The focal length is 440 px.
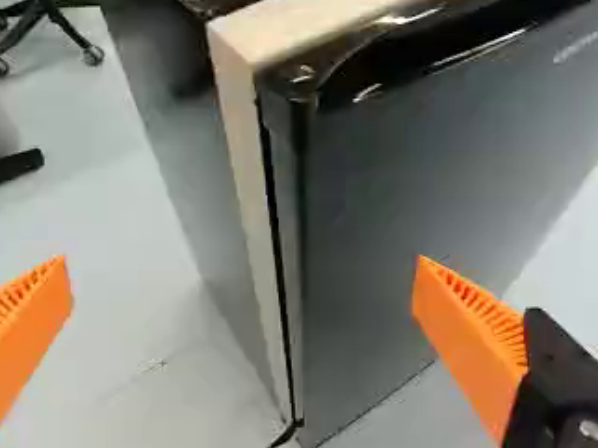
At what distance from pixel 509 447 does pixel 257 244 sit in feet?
0.832

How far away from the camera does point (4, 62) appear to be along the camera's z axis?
1.475 m

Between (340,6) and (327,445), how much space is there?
31.00 inches

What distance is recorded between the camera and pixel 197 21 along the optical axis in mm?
239

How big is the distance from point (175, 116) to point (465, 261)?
35.2cm

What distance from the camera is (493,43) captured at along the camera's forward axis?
249 mm

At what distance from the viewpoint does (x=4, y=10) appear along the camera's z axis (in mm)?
1617

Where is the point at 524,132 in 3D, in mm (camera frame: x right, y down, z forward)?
(176, -73, 365)

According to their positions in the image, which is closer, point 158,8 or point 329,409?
point 158,8

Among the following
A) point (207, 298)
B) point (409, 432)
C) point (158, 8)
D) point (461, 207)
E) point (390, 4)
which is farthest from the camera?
point (207, 298)

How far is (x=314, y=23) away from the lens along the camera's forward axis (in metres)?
0.224

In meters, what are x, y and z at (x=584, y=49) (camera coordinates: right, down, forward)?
(0.199, -0.124, 0.322)

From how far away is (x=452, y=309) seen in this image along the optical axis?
163mm

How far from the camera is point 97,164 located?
1.217m

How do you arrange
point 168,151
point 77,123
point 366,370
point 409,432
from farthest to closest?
point 77,123
point 409,432
point 366,370
point 168,151

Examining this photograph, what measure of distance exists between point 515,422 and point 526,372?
1.3 centimetres

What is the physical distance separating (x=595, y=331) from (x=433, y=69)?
0.928 metres

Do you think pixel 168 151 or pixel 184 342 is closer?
pixel 168 151

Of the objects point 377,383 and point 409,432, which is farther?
point 409,432

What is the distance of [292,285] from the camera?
1.144 ft

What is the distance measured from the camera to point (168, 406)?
0.864 m

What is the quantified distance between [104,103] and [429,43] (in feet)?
4.539

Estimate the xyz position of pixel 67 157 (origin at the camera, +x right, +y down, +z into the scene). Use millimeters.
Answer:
(-689, -195, 1236)
